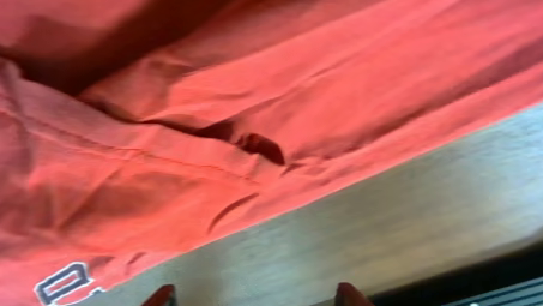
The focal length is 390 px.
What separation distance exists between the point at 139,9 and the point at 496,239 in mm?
264

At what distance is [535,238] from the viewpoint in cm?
27.1

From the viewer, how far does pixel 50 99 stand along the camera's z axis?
4.93 inches

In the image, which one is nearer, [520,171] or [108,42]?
[108,42]

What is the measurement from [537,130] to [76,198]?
21.5cm

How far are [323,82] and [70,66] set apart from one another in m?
0.092

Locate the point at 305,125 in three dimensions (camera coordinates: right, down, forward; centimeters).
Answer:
(1.4, -1.1, 16.0)

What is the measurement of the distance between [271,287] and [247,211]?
122mm

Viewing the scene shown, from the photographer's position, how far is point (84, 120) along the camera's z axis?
129mm

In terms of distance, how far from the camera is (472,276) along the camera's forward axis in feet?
0.966

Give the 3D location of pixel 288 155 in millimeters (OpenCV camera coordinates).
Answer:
(7, 1, 171)

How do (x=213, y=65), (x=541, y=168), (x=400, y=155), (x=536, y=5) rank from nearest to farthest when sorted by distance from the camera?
(x=213, y=65) < (x=536, y=5) < (x=400, y=155) < (x=541, y=168)

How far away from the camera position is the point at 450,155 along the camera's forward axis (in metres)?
0.202

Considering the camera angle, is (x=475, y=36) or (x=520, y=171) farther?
(x=520, y=171)

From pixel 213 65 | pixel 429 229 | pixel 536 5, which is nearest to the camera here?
pixel 213 65

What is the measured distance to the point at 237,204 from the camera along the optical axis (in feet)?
0.594

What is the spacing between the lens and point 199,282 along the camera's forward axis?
0.894 ft

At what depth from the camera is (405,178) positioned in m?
0.212

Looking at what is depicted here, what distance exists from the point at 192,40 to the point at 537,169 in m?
0.201

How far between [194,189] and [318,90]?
0.065 meters

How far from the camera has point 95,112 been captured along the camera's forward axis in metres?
0.127

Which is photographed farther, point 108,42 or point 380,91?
point 380,91

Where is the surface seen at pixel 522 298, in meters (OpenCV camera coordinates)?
(0.189, 0.110, 0.294)
